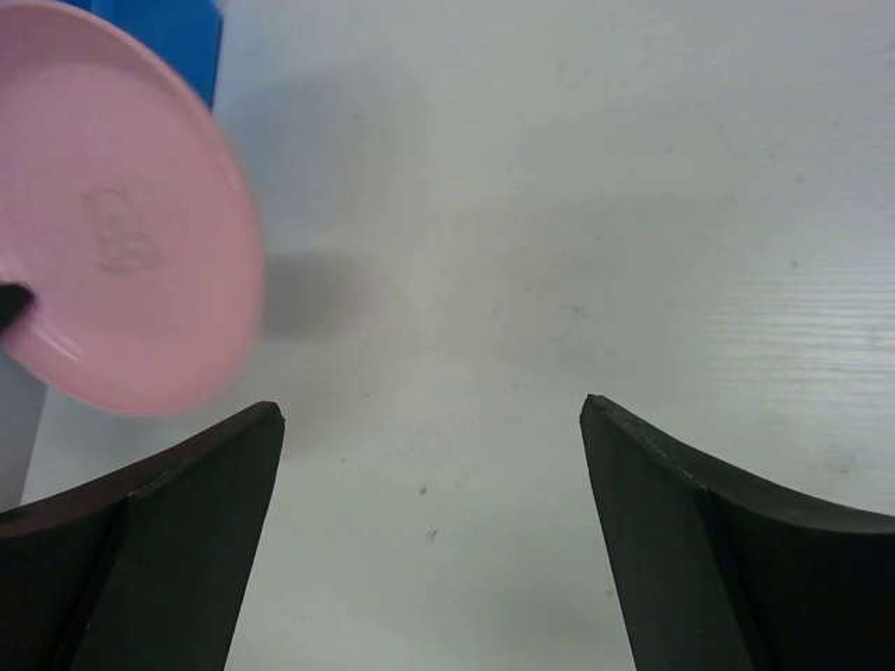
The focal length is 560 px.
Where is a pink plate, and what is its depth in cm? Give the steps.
Position in the image: (132, 231)
Edge pixels: (132, 39), (132, 413)
Apparent size = 413 − 39 = 374 px
Actual size ≈ 18.4 cm
Depth = focal length × actual size ÷ apparent size = 560 × 18.4 ÷ 374 = 27.6 cm
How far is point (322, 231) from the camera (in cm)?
43.7
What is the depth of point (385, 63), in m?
0.44
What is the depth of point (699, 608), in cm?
8.0
